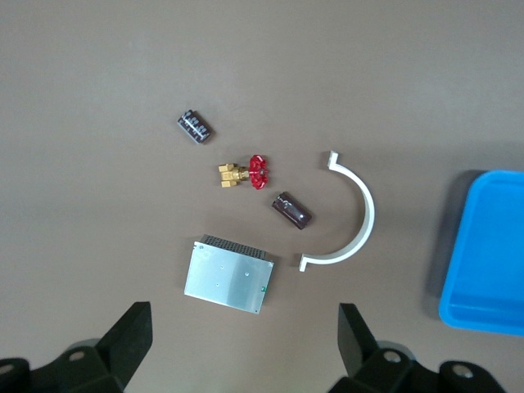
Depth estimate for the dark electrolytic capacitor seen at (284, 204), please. Approx. 49 centimeters
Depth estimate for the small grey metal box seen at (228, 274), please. Approx. 51 centimeters
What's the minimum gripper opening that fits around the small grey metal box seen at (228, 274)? Approx. 13 centimeters
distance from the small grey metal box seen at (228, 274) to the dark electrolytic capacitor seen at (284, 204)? Approx. 15 centimeters
